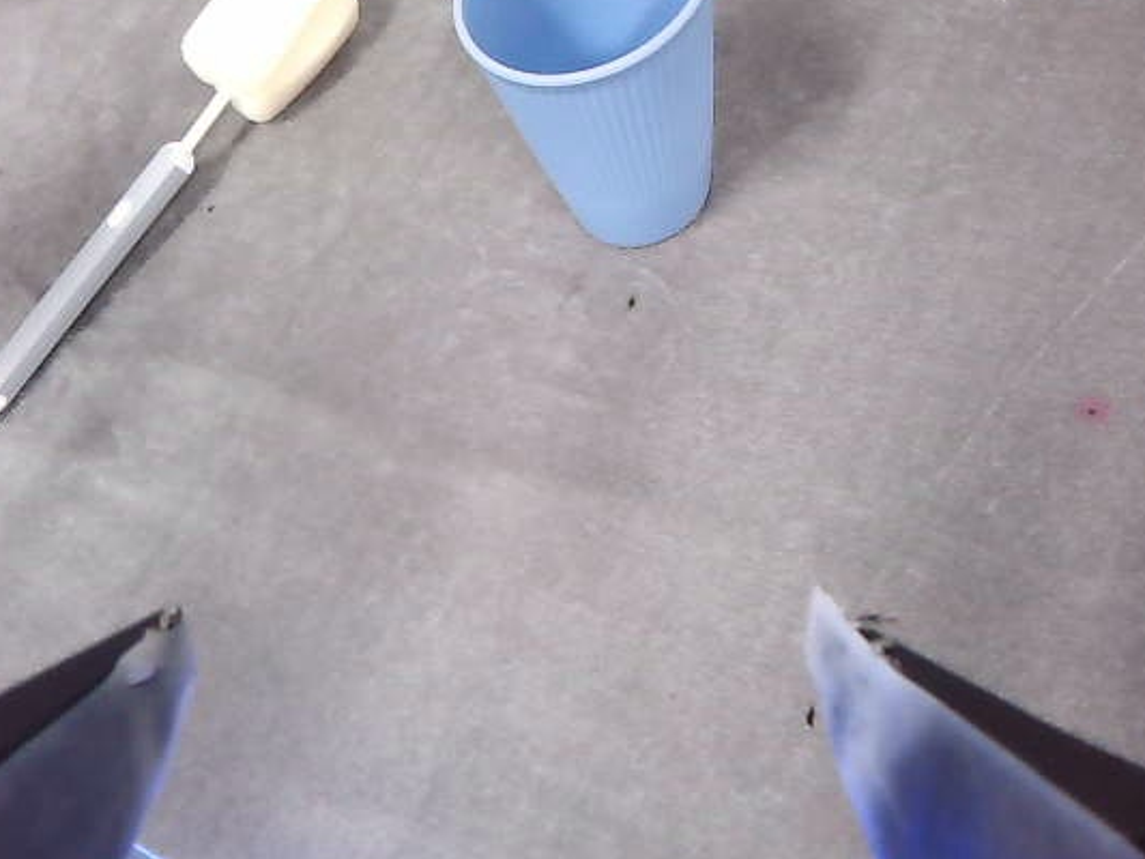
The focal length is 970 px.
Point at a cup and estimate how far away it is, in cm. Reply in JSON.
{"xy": [593, 84], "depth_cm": 28.7}
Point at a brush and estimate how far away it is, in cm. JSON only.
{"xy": [157, 190], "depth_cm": 46.3}
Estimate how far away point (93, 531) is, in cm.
40.8
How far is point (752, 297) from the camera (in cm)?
36.0
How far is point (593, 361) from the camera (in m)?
0.369
